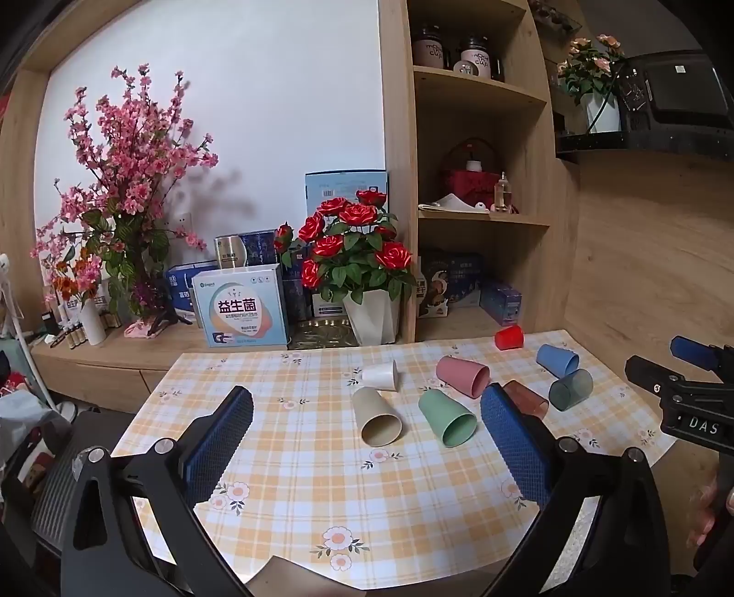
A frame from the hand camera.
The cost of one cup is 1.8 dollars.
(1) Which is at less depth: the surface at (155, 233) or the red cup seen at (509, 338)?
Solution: the red cup seen at (509, 338)
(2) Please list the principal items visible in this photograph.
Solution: The photograph shows several cups on a table with a checked tablecloth, flower arrangements, assorted boxes, wooden shelving and parts of gripper devices.
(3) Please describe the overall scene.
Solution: The scene shows an indoor area with a table covered by a checked, floral-patterned cloth, on which several cups of different colours are lying on their sides. Behind the table are flower arrangements, boxes and wooden shelving against a pale wall. Black gripper jaws with blue pads extend into the foreground, and part of another such device is visible at the right.
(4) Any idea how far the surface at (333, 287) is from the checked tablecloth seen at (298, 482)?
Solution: around 450mm
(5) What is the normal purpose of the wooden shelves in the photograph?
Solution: Shelves are normally used for storing and displaying items.
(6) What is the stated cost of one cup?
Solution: The stated cost of one cup is 1.8 dollars.
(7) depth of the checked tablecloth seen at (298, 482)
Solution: around 367mm
